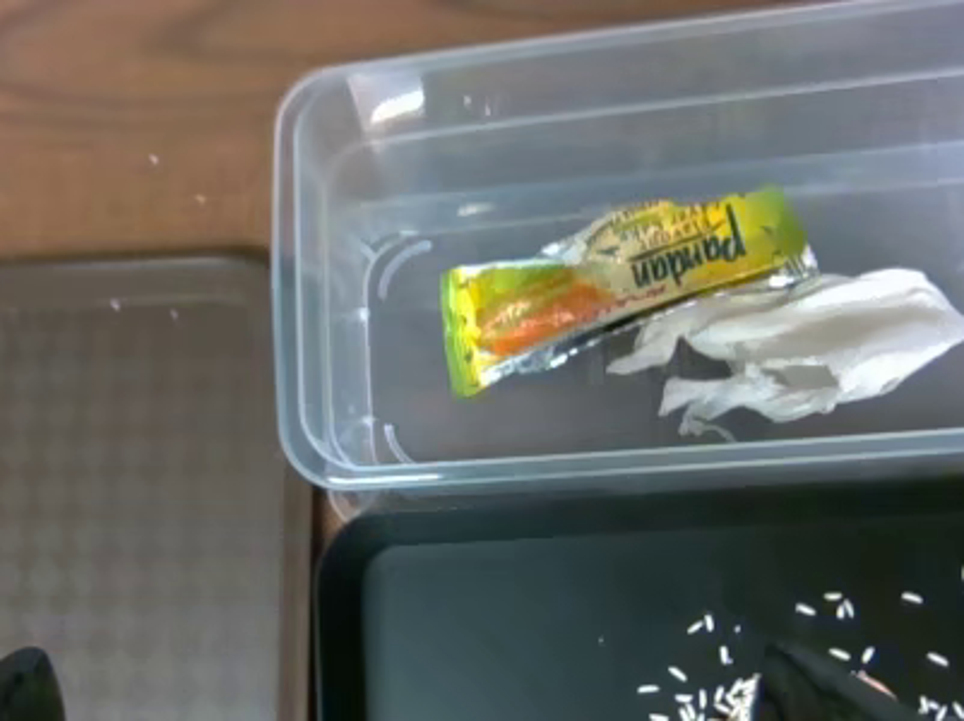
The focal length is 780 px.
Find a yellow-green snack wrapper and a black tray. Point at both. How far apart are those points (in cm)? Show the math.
Yellow-green snack wrapper: pixel (669, 251), depth ≈ 28.7 cm
Black tray: pixel (503, 611), depth ≈ 29.5 cm
Offset across the image ≈ 14.7 cm
Depth offset = 29.5 - 28.7 = 0.8 cm
Distance = sqrt(offset across the image^2 + depth offset^2) = sqrt(14.7^2 + 0.8^2) = 14.7 cm
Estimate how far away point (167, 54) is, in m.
0.371
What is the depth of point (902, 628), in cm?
27.7
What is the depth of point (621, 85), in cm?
24.5
